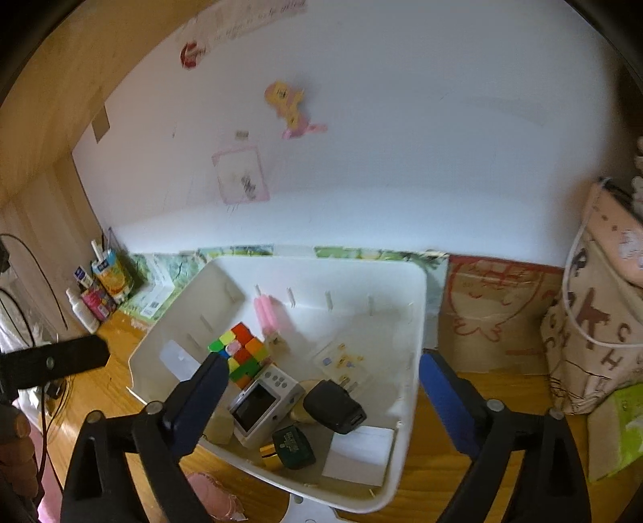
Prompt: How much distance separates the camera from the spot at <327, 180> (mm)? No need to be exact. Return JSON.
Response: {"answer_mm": 239}

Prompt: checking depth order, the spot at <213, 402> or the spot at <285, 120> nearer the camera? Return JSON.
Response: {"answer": "spot at <213, 402>"}

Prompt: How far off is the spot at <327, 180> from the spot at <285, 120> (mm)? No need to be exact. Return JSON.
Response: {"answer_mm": 77}

